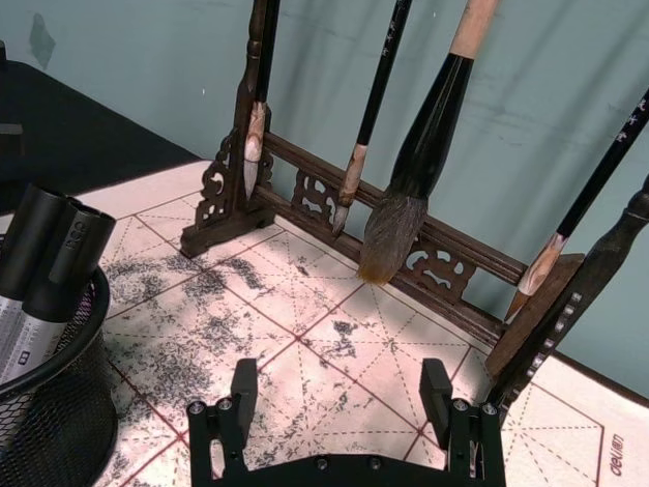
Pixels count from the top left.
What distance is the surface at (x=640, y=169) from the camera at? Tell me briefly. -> That's 0.272 metres.
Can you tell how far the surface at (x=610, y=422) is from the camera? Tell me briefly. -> Roughly 0.284 metres from the viewpoint.
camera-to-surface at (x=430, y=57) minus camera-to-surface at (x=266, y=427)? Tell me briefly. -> The surface at (x=430, y=57) is 0.090 metres farther back.
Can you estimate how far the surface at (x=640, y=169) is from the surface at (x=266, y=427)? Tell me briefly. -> Roughly 0.291 metres in a straight line.
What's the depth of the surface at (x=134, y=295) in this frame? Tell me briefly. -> I'd estimate 0.286 metres.
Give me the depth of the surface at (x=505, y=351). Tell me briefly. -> Looks like 0.239 metres.
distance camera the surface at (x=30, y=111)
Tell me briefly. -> Estimated at 0.479 metres.
